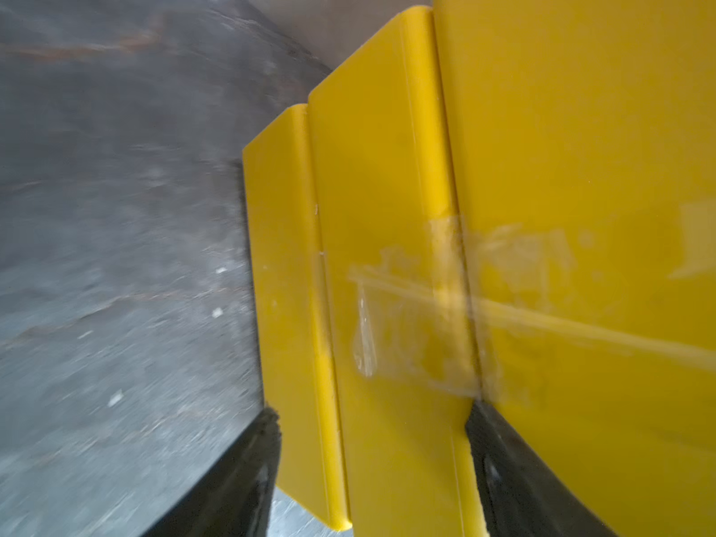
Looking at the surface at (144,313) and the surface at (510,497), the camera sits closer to the surface at (510,497).
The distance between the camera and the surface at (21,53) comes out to 5.6 inches.
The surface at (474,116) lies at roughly 3.5 inches from the camera.
